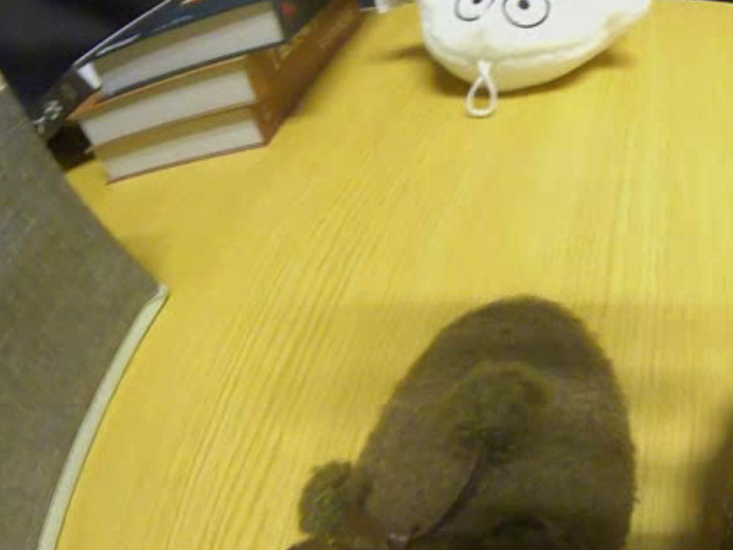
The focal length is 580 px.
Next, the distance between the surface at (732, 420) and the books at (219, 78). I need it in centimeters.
38.0
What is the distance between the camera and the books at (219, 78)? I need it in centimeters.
37.4
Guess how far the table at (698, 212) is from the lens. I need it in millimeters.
252
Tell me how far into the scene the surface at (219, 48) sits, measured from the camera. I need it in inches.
14.2
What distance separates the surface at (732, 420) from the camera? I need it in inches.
6.8
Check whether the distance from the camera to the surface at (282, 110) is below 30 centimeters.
No
